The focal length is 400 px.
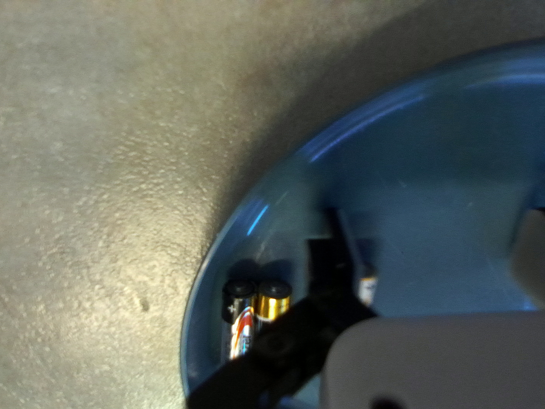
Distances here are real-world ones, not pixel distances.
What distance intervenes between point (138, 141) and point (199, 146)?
2.2 centimetres

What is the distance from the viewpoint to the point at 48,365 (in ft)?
0.61

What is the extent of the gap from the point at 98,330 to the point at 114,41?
4.80 inches

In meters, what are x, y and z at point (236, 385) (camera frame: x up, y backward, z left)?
(-0.042, -0.091, 0.008)

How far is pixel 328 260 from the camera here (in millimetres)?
129

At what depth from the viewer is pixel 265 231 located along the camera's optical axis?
155 millimetres

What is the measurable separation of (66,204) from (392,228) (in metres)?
0.13

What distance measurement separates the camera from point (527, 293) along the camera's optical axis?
14.5cm

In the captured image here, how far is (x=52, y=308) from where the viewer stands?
17.2 centimetres

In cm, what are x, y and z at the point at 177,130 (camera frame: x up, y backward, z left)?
(2.6, -14.2, 3.4)

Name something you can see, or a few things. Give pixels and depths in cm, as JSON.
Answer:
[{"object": "black battery", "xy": [240, 299], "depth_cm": 15.3}, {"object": "gold-topped battery", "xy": [274, 299], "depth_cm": 15.5}, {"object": "plate", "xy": [443, 227], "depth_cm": 15.8}]

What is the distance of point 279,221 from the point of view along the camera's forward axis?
0.503 feet

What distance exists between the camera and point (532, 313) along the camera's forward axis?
0.08 m

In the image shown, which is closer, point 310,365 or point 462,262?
point 310,365

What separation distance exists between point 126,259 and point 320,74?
0.345 feet

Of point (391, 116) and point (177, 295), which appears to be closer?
point (391, 116)

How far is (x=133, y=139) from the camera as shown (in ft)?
0.47

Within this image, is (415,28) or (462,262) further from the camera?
(462,262)
